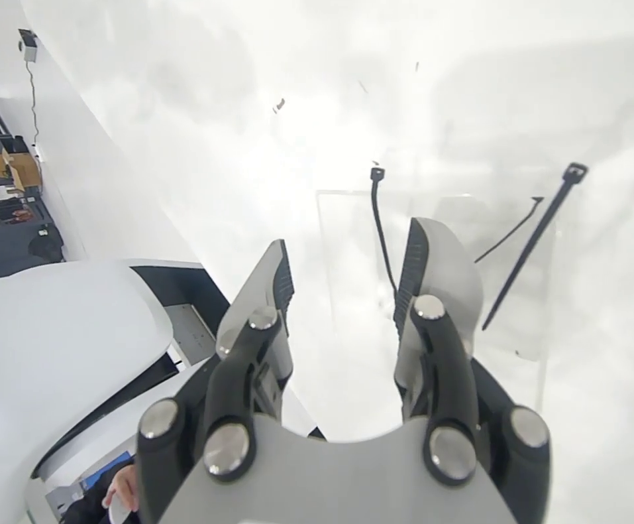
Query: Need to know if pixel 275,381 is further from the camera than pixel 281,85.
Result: no
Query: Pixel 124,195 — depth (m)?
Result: Pixel 124,195 lies at roughly 2.422 meters from the camera.
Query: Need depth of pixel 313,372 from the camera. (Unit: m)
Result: Measured from the camera, pixel 313,372 is 0.258 meters away.
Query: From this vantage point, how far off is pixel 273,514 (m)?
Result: Relative to the camera, pixel 273,514 sits at a depth of 0.056 meters.
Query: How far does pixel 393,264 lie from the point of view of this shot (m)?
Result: From the viewpoint of this photo, pixel 393,264 is 0.164 meters away.
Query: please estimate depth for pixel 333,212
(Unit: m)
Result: The distance between the lens and pixel 333,212 is 0.180 meters.
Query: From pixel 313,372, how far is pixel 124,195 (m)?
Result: distance from pixel 313,372 to pixel 124,195 is roughly 2.703 meters
